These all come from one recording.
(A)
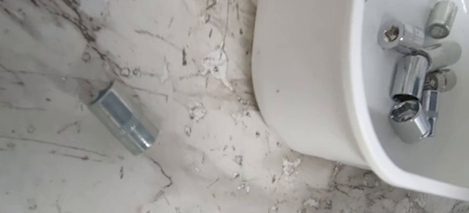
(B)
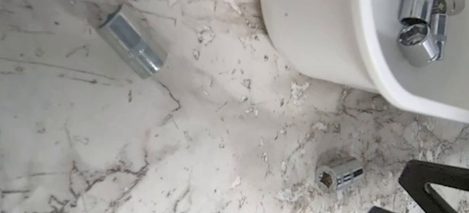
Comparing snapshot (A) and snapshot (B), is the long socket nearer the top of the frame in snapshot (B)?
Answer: yes
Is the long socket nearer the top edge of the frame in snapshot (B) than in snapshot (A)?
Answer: yes
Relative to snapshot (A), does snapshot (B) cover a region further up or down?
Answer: down
